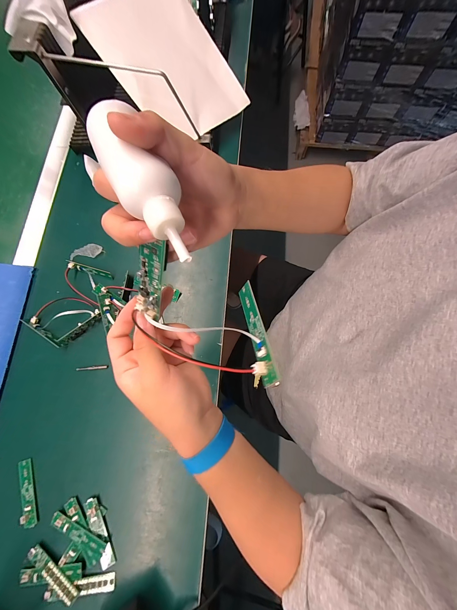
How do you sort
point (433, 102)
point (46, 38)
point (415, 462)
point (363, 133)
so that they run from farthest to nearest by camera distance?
point (363, 133)
point (433, 102)
point (46, 38)
point (415, 462)

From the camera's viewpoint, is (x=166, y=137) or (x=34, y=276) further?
(x=34, y=276)

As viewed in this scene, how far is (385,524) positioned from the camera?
192mm

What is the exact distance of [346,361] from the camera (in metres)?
0.243

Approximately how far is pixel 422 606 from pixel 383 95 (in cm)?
145.1

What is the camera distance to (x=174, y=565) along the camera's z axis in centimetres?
30.9

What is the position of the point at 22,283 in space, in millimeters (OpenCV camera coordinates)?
(-359, -38, 404)

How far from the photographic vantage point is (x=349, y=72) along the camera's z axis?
2.997ft

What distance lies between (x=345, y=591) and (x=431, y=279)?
10.24 inches

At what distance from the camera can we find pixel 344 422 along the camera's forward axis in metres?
0.220

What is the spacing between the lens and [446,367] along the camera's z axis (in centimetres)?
18.4

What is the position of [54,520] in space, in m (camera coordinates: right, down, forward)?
(-0.237, 0.295, 0.316)

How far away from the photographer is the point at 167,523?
318mm

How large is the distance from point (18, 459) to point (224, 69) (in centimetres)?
72.8

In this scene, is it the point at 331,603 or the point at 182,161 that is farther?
the point at 331,603

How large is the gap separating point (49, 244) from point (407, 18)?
4.210 feet

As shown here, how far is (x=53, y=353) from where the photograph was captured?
380mm

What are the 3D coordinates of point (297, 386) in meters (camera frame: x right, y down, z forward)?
(0.093, 0.109, 0.310)

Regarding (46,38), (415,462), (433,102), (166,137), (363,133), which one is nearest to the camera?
(166,137)

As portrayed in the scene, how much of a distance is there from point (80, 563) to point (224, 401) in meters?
0.312

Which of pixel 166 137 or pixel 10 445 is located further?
pixel 10 445

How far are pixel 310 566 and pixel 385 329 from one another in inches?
8.82

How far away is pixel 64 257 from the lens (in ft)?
1.366
